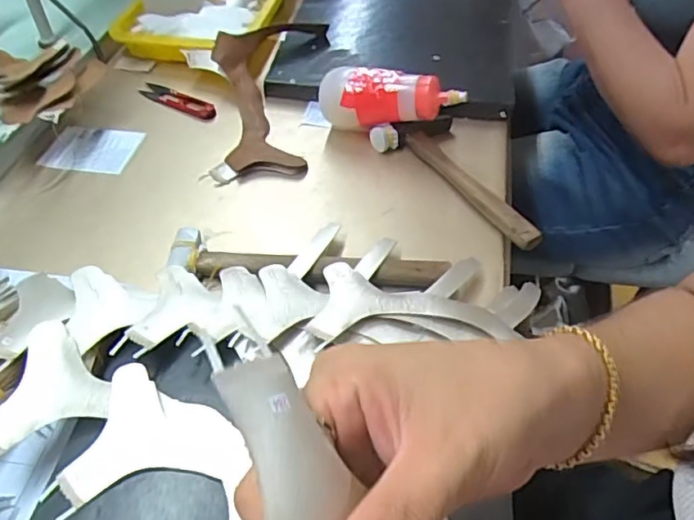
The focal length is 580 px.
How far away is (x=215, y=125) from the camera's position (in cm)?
67.4

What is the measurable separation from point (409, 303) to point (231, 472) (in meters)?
0.186

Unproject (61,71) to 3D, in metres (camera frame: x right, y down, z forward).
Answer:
(-0.313, -0.207, 0.632)

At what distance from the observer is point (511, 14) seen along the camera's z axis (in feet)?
2.688

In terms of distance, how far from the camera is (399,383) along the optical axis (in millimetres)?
181

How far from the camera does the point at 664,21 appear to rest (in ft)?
1.978

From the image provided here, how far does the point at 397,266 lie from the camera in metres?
0.506

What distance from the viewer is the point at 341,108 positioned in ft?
2.070

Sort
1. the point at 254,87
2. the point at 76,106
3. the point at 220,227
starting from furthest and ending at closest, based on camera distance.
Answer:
the point at 254,87 > the point at 76,106 > the point at 220,227

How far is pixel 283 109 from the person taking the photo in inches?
27.29

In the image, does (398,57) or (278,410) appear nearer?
(278,410)

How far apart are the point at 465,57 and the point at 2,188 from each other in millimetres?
548

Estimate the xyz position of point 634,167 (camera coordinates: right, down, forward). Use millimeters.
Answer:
(358, -116, 717)

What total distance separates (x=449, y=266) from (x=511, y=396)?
332mm

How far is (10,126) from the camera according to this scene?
1.909ft

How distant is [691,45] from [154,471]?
59.1cm

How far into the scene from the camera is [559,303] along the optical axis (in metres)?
1.166

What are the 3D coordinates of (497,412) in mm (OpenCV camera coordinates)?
(46, 47, 176)

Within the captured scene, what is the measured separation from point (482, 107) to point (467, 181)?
0.380 feet

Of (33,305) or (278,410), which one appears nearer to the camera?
(278,410)

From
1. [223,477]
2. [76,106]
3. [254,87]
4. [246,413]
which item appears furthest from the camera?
[254,87]

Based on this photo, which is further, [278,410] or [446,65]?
[446,65]
